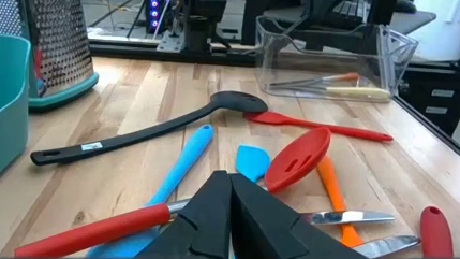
If I wanted my jaws lined up with the black ladle, how far would I slide sideways in inches? -> 2 inches to the right
If I wanted my jaws lined up with the red utensil located at (x=435, y=234), how far would I slide sideways in inches? -> 8 inches to the right
